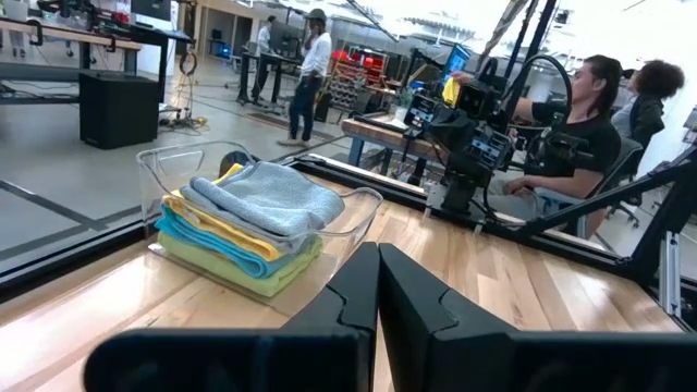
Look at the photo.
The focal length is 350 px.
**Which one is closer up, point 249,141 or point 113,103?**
point 113,103

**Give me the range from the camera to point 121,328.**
0.30 metres

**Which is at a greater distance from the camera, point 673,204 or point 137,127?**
point 137,127

